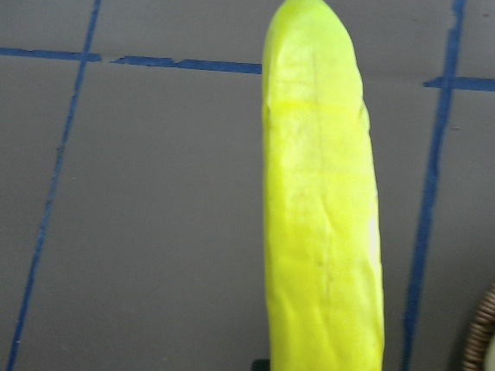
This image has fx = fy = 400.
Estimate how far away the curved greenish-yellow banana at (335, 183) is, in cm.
13.0
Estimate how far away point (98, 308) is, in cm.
41.1
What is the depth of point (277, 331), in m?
0.122
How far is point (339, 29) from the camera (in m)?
0.146
